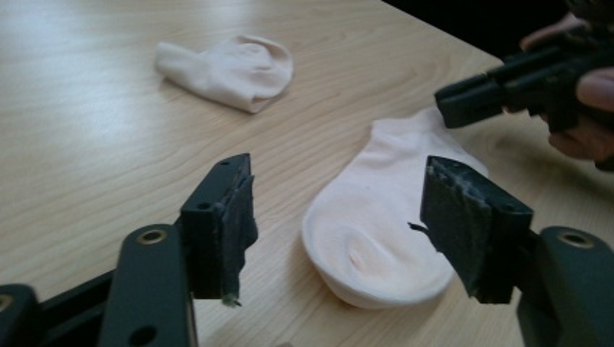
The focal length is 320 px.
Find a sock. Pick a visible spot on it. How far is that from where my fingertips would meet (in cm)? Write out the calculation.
Where the fingertips would meet: at (333, 194), depth ≈ 11.4 cm
Sock: at (238, 74), depth ≈ 24.0 cm
Forward = object depth − fingertip depth = 24.0 − 11.4 = 12.6 cm
Right of the fingertips ≈ -6.2 cm
Down from the fingertips ≈ -8.4 cm
Total distance = √(forward² + right² + down²) = √(12.6² + (-6.2)² + (-8.4)²) = 16.4 cm
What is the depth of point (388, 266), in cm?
16.2
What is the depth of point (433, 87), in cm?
34.6
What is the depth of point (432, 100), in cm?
32.1
